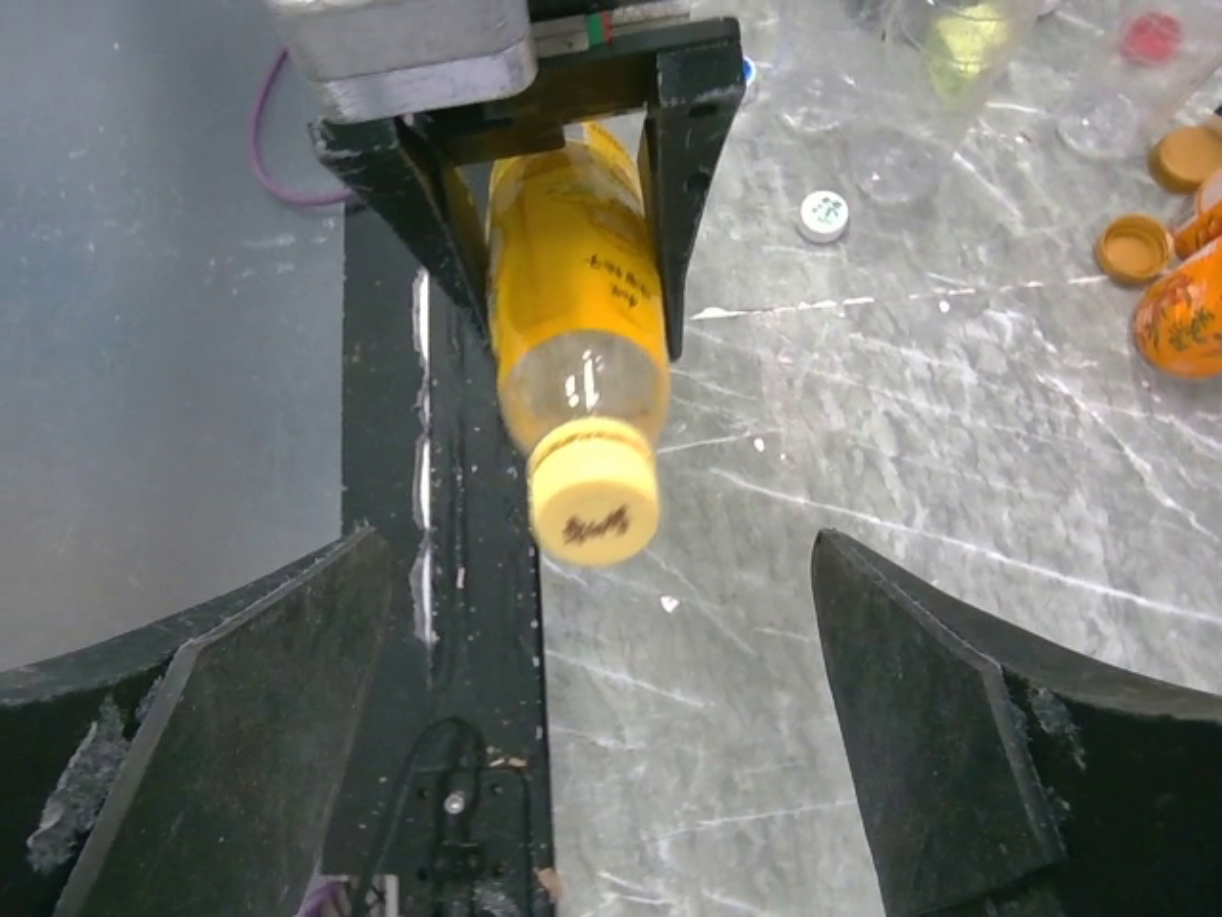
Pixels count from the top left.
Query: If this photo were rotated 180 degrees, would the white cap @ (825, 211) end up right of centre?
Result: No
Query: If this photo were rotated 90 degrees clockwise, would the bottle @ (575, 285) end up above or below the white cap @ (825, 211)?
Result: Above
